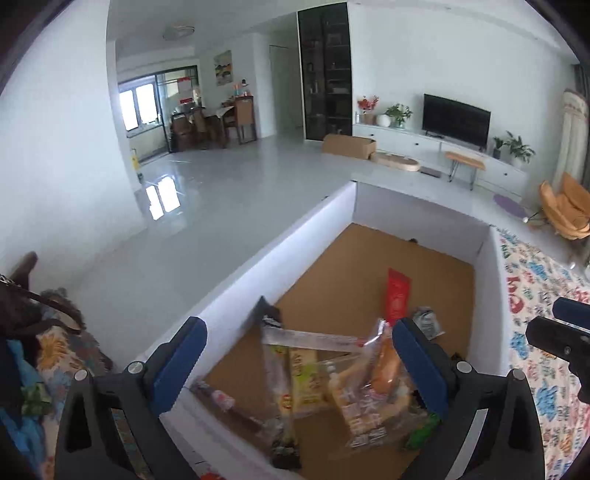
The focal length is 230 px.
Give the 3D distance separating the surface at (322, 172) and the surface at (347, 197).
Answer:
The actual distance between the surface at (322, 172) and the surface at (347, 197) is close to 1.92 metres.
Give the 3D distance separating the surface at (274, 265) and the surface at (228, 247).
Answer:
The actual distance between the surface at (274, 265) and the surface at (228, 247) is close to 1.16 metres.
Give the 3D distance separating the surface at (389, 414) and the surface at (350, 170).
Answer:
The actual distance between the surface at (389, 414) and the surface at (350, 170) is close to 2.35 metres.
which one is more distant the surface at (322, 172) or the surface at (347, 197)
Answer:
Between the surface at (322, 172) and the surface at (347, 197), the one lying at greater depth is the surface at (322, 172).
